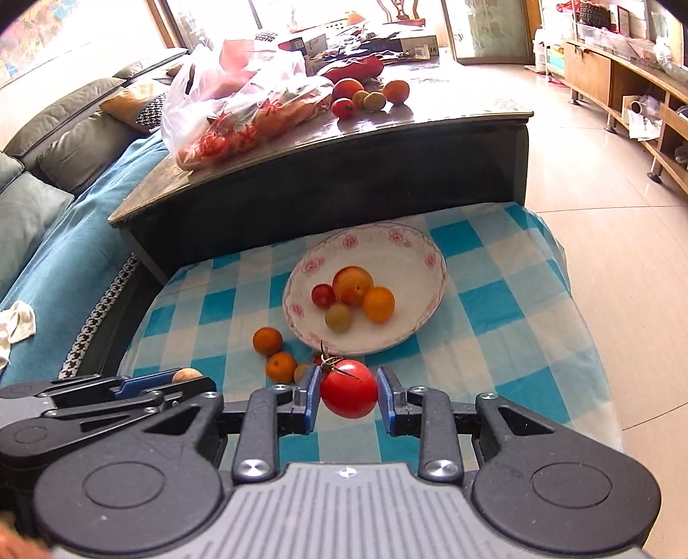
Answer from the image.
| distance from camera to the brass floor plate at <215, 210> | No brass floor plate in view |
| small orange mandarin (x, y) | <267, 340> |
